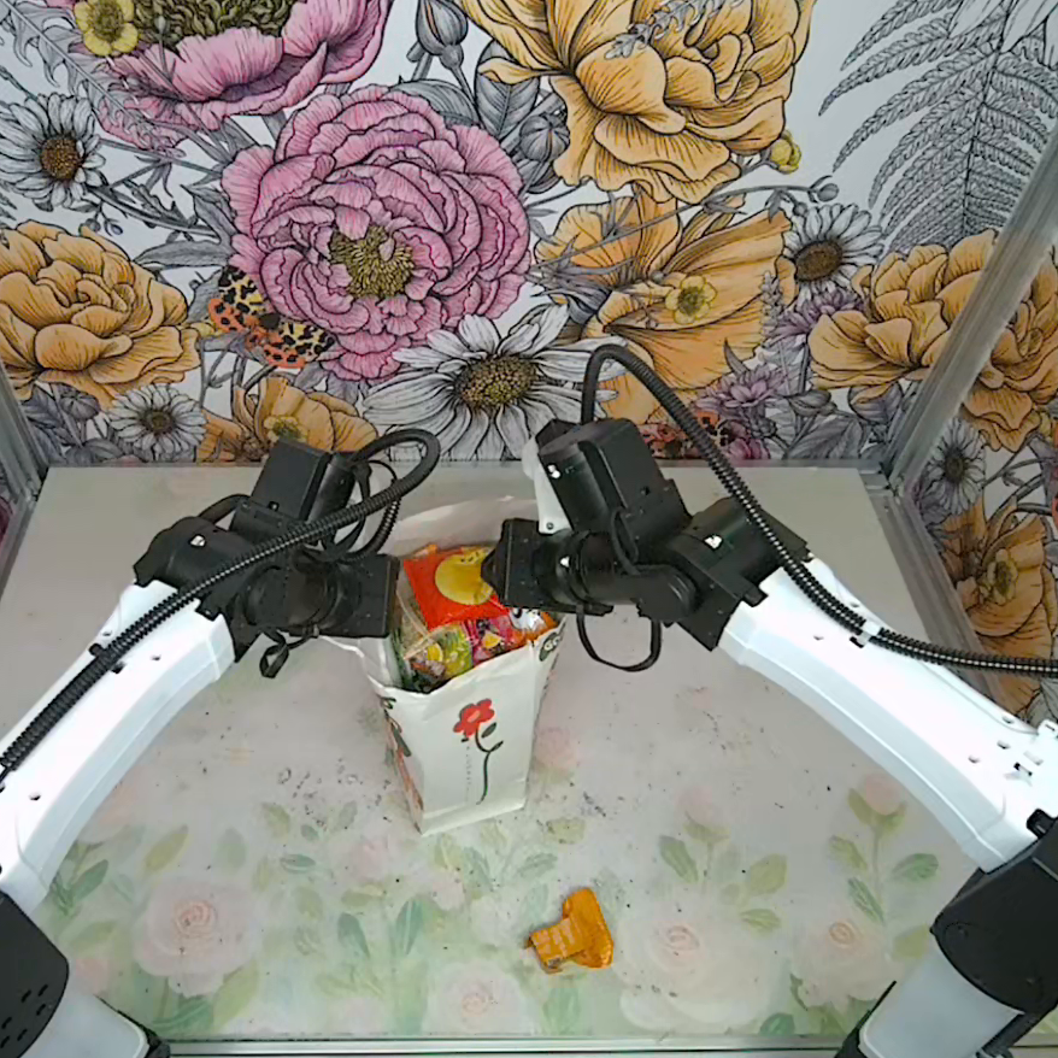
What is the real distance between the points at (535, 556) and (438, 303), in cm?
49.0
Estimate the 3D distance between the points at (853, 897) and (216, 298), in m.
0.92
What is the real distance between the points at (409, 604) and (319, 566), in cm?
17.6
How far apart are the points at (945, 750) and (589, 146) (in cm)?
71.0
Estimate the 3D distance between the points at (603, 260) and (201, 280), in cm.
45.7
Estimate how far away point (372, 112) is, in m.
0.91
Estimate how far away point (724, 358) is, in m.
1.15
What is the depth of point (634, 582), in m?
0.56
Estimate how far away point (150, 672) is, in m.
0.50
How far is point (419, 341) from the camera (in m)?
1.11
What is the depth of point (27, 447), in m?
1.20
